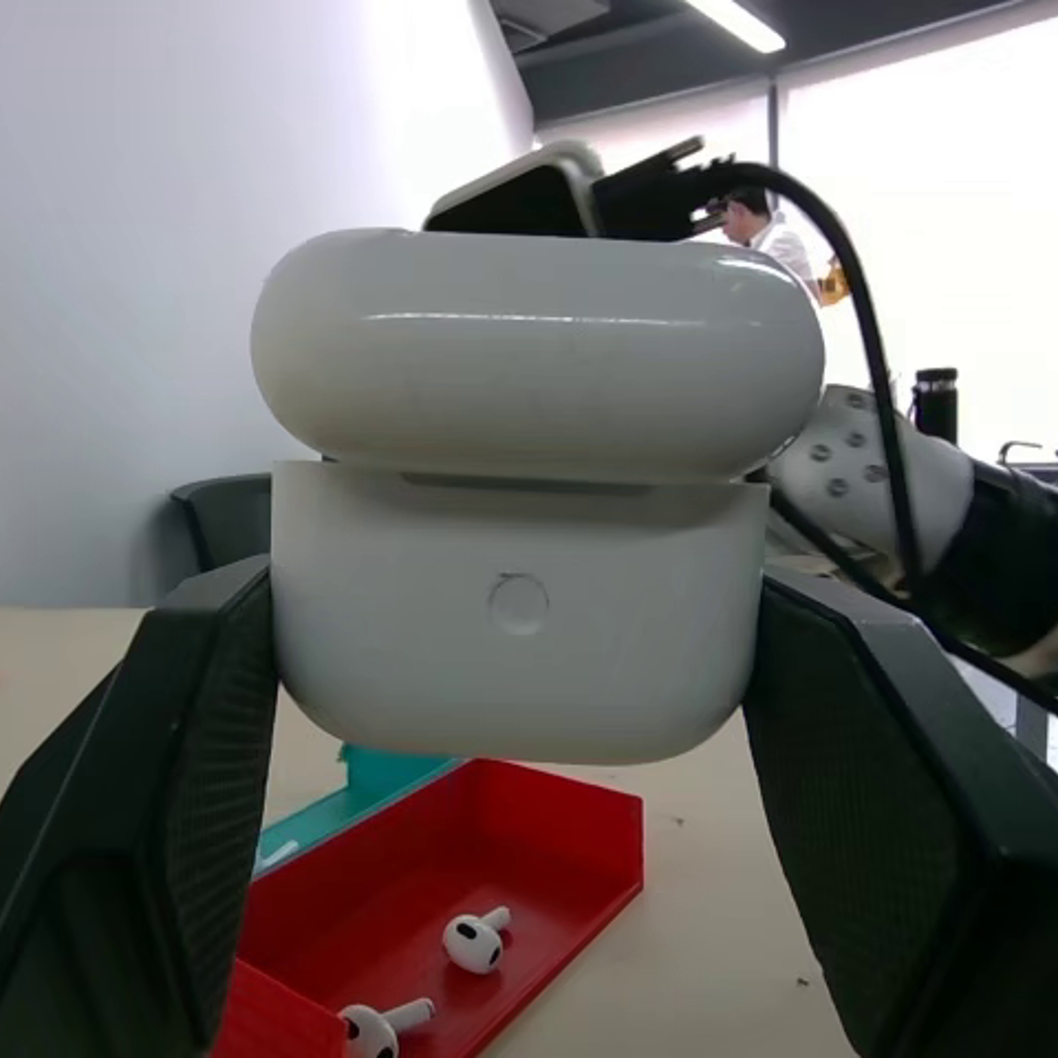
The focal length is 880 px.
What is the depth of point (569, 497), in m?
0.085
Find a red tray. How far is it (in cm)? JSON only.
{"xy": [342, 931], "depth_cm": 31.2}
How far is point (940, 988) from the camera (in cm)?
6.3
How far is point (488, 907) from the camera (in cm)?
32.0
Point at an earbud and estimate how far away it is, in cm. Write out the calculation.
Location: (470, 937)
Endpoints: (447, 928), (502, 943)
Span in the image = sqrt((502 - 447)**2 + (943 - 928)**2) = 57 px
Physical span ~ 1.9 cm
Distance = focal length * physical span / span in the image = 880 * 1.9 / 57 = 29.3 cm
